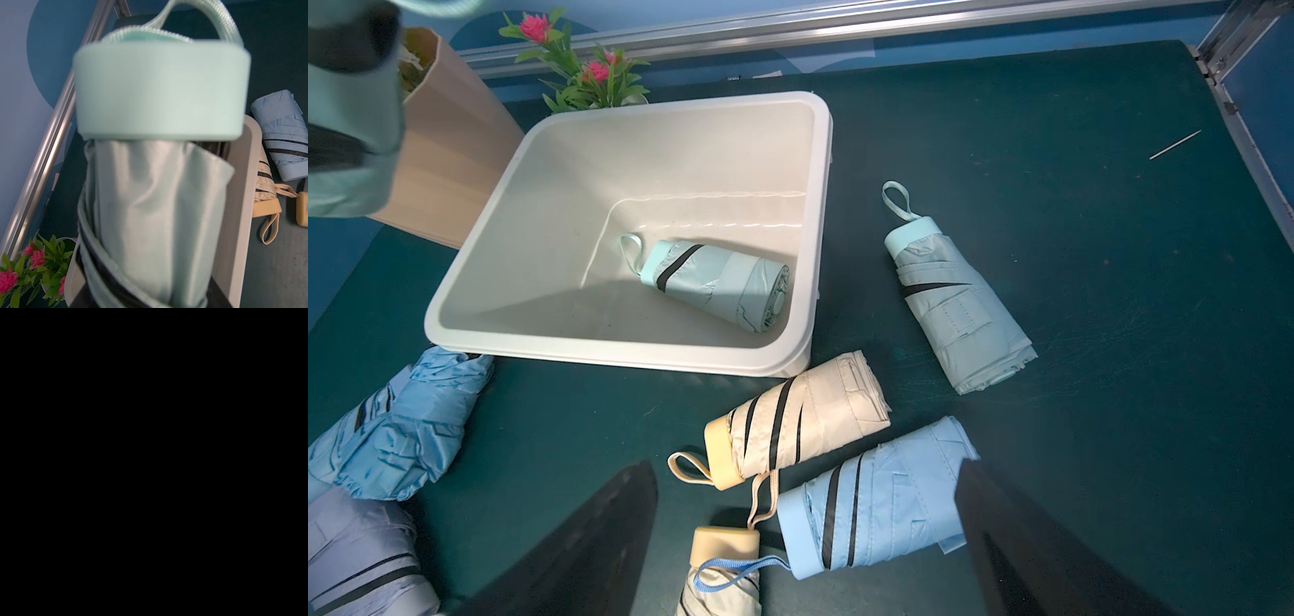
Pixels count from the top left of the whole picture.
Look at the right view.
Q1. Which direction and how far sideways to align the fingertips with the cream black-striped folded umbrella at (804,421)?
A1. 0.2 cm right.

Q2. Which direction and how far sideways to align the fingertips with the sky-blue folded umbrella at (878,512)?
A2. 5.8 cm right.

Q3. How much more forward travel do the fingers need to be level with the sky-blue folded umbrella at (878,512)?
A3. Approx. 10.2 cm.

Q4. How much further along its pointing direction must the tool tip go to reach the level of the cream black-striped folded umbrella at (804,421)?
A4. Approx. 15.1 cm.

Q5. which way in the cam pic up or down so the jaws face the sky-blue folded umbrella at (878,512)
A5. Down.

